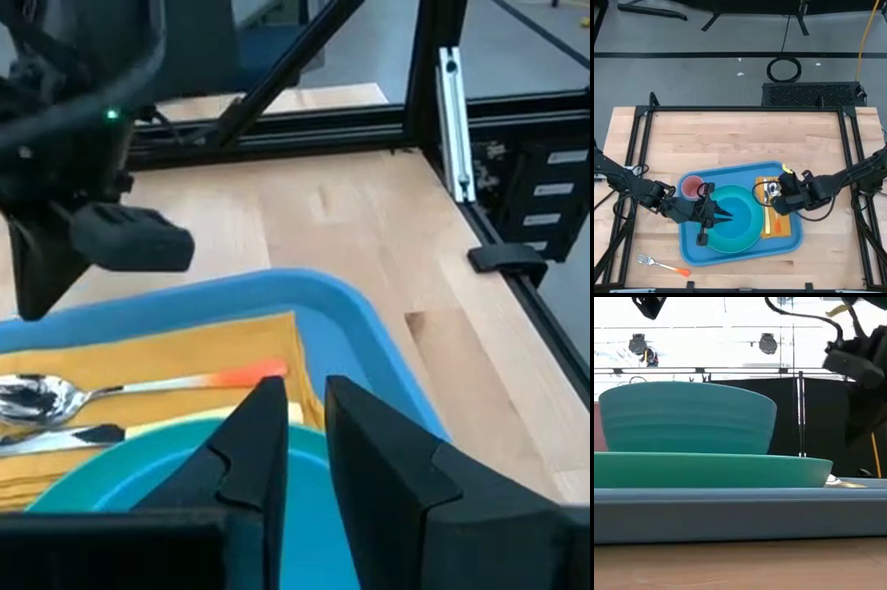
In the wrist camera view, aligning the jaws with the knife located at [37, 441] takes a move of fourteen centimetres to the left and fourteen centimetres down.
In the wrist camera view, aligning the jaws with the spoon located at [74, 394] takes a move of thirteen centimetres to the left and twelve centimetres down.
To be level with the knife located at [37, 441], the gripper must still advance eighteen centimetres.
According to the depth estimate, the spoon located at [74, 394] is thirty-five centimetres from the camera.
